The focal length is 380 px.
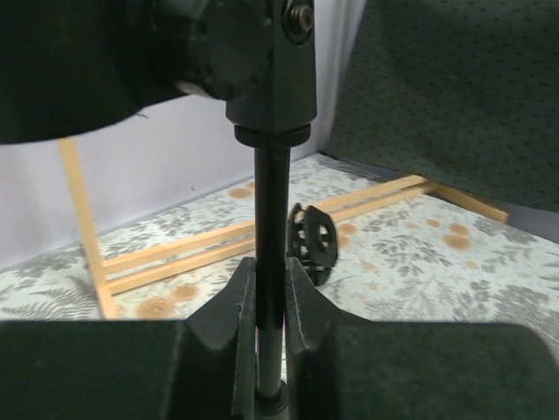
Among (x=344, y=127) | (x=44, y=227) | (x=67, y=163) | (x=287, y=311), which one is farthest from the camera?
(x=344, y=127)

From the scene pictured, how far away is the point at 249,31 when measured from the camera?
69 mm

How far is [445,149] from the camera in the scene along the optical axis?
24.85 inches

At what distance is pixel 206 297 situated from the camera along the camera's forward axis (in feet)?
1.420

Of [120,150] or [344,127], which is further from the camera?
[344,127]

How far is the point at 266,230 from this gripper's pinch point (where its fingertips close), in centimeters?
4.1

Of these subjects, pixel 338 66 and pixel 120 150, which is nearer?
pixel 120 150

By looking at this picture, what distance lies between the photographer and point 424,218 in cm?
60.7

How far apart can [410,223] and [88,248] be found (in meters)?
0.453

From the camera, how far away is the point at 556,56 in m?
0.502

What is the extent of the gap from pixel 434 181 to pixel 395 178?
7.4 cm

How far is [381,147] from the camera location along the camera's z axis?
695 mm

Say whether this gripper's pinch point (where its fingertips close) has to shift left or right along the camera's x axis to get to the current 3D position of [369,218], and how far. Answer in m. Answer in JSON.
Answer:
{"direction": "right", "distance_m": 0.147}

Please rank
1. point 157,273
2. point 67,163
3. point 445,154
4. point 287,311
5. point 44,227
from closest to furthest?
point 287,311, point 67,163, point 157,273, point 44,227, point 445,154

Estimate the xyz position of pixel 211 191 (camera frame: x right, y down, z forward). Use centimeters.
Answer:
(-12.3, -3.4, 68.6)

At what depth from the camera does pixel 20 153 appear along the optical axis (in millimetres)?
445

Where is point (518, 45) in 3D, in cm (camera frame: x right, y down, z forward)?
(33.2, -22.9, 51.9)

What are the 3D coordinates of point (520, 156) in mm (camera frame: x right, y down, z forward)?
(365, -81, 566)

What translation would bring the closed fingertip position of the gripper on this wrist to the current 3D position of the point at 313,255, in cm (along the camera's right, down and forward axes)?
(3.8, 2.8, 24.9)

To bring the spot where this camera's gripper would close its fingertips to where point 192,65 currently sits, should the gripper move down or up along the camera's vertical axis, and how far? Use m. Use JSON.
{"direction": "up", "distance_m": 0.045}

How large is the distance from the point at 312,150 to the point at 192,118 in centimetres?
31.4

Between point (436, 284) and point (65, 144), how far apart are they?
0.436 metres

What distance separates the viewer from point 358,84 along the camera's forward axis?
0.688 m

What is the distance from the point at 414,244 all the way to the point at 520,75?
284 mm

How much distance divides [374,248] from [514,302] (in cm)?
17.9

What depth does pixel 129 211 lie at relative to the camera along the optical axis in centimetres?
57.9

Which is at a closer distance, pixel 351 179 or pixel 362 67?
pixel 362 67
